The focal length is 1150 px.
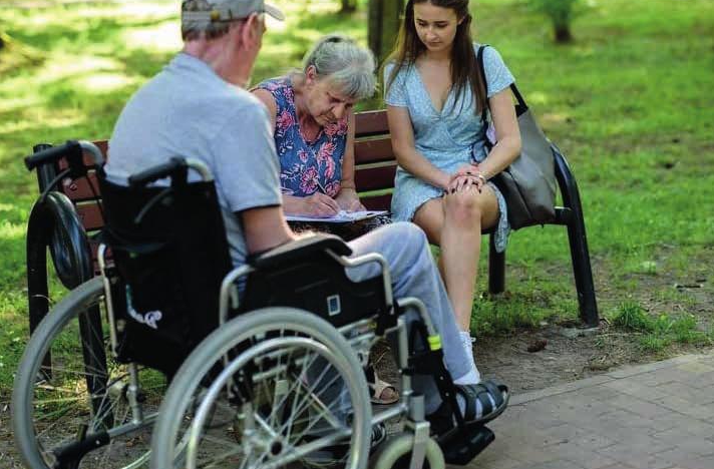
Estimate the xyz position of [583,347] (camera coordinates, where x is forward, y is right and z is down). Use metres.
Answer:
(5.02, 0.99, 0.50)

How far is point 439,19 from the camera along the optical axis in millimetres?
4628

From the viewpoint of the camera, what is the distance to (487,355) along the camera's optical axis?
4.98 m

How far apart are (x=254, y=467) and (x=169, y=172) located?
0.83 meters

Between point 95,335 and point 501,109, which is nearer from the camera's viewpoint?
point 95,335

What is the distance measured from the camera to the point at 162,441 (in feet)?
9.38

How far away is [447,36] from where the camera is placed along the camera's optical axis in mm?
4698

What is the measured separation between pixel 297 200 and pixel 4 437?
4.52 feet

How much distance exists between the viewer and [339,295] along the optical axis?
332 centimetres

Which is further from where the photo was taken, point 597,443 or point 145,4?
point 145,4

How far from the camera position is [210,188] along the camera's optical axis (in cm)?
305

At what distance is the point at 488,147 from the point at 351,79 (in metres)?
1.01

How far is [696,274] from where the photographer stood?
19.9 ft

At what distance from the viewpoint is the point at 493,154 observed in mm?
4788

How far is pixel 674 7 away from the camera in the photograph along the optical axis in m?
20.3

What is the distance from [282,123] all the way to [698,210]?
3.84m

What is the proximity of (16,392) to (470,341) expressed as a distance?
1.72m

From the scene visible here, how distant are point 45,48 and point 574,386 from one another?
1202 centimetres

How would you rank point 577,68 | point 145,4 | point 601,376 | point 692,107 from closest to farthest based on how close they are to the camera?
point 601,376 → point 692,107 → point 577,68 → point 145,4

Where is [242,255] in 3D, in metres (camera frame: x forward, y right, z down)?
(3.30, -0.33, 0.06)

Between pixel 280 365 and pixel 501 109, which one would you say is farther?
pixel 501 109

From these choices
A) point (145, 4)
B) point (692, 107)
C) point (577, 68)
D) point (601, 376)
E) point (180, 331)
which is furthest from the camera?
point (145, 4)

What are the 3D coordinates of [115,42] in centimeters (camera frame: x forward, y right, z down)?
(1605, -337, -269)
